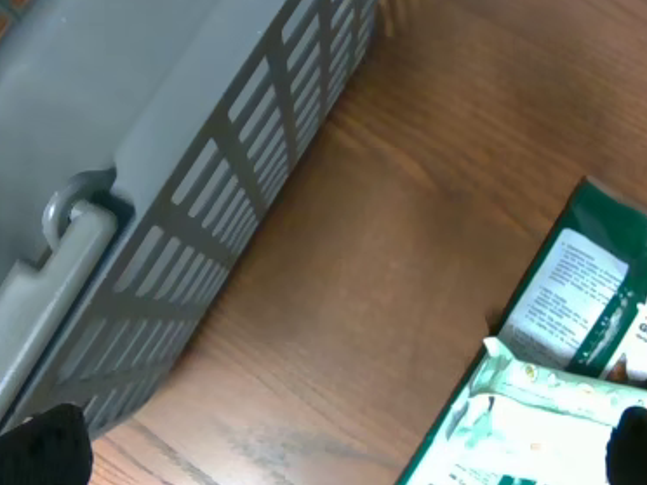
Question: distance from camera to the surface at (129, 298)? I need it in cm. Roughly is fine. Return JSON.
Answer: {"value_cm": 20}

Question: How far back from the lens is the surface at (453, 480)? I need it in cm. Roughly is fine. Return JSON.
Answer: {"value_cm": 36}

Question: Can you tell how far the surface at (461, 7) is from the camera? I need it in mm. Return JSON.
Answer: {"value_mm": 437}

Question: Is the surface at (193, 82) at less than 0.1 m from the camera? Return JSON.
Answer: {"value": false}

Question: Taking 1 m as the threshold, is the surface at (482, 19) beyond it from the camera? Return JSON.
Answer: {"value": false}

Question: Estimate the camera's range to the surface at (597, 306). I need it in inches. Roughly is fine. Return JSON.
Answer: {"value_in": 15}

